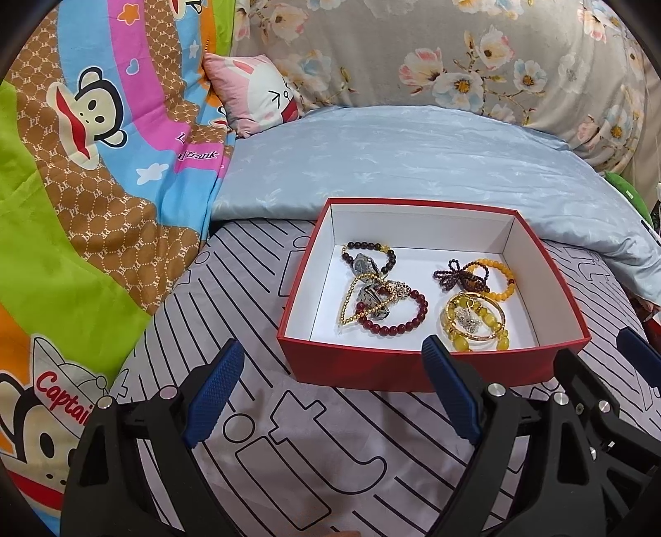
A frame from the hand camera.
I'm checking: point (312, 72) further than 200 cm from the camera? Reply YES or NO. NO.
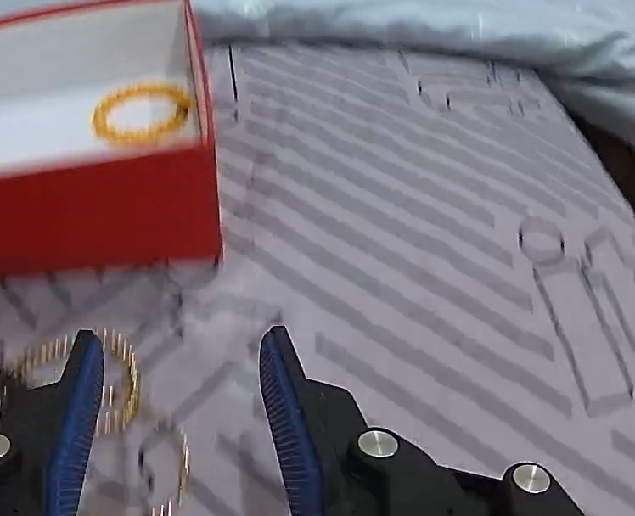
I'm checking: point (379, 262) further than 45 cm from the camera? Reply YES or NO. NO.
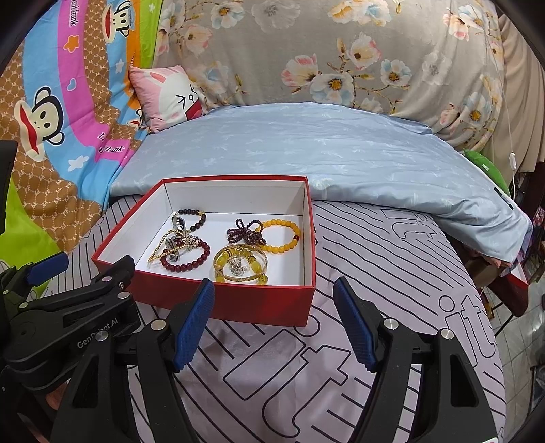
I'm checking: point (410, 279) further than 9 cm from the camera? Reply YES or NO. YES.
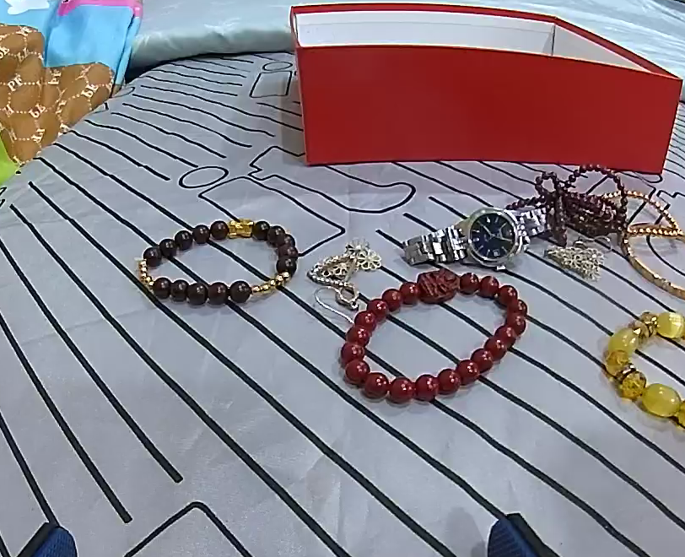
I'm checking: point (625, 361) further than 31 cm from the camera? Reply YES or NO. NO.
